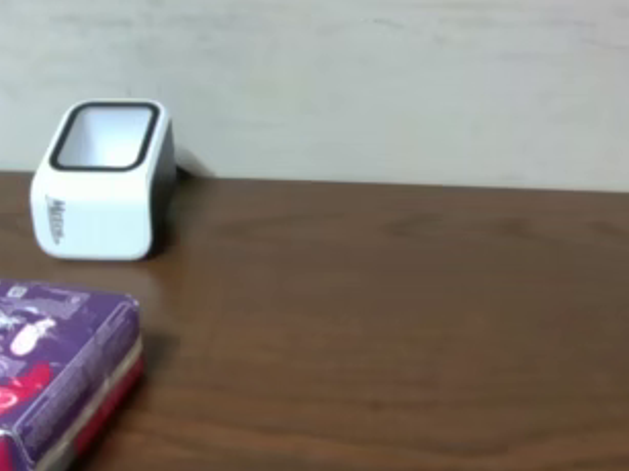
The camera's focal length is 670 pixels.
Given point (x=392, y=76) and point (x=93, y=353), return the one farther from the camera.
point (x=392, y=76)

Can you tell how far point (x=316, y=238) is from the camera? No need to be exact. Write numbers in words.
fifty-two centimetres

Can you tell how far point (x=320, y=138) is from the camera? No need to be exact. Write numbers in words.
sixty centimetres

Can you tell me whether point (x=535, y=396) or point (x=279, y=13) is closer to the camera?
point (x=535, y=396)

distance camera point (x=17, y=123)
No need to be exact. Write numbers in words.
sixty-two centimetres

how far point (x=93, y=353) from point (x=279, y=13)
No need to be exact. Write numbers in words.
thirty-five centimetres

